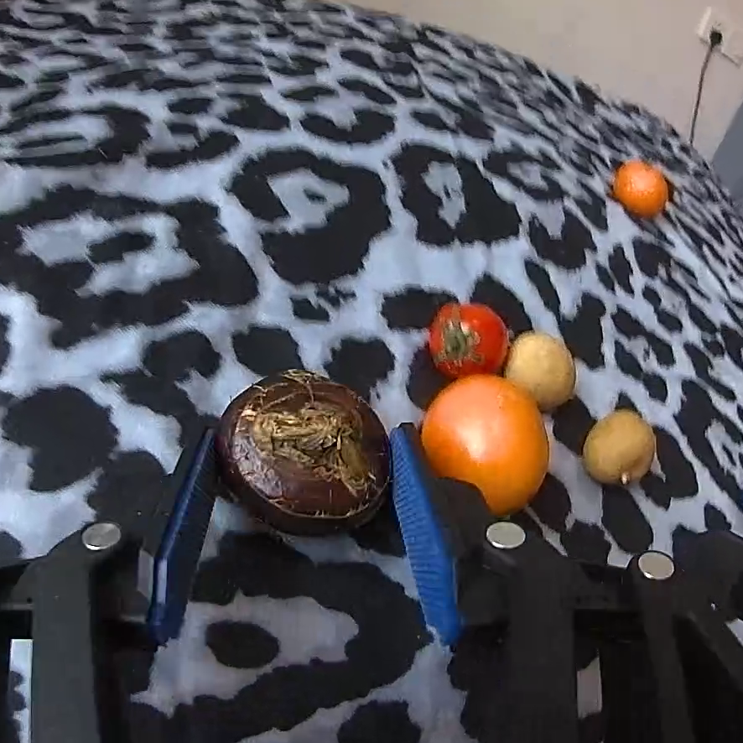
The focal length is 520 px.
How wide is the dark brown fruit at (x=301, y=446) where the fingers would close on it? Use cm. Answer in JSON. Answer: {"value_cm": 3.9}
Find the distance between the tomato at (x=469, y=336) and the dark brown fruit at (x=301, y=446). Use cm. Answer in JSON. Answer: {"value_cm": 7.5}
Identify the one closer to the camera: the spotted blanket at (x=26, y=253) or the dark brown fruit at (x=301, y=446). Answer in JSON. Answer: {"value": "dark brown fruit"}
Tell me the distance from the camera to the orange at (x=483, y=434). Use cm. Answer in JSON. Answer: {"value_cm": 12.5}
